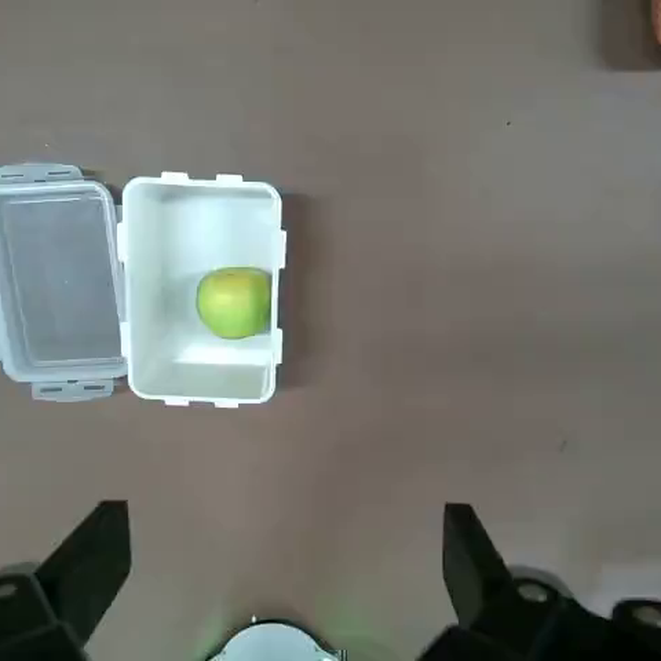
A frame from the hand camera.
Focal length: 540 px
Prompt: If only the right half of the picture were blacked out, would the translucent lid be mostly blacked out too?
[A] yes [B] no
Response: B

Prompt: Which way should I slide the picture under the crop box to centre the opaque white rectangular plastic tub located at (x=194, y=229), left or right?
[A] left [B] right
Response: B

